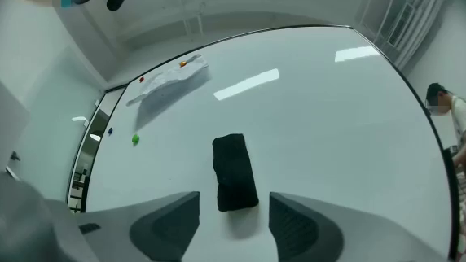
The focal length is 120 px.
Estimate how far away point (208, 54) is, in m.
0.414
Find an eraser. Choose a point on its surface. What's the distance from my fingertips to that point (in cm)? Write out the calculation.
Where the fingertips would meet: at (224, 190), depth ≈ 10.7 cm
Eraser: at (234, 170), depth ≈ 16.1 cm
Ahead = object depth - fingertip depth = 16.1 - 10.7 = 5.4 cm
Right of the fingertips ≈ 1.0 cm
Down from the fingertips ≈ -0.2 cm
Straight-line distance = √(ahead² + right² + down²) = √(5.4² + 1.0² + (-0.2)²) = 5.5 cm
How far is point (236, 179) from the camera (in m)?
0.155
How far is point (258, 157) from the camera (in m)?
0.193
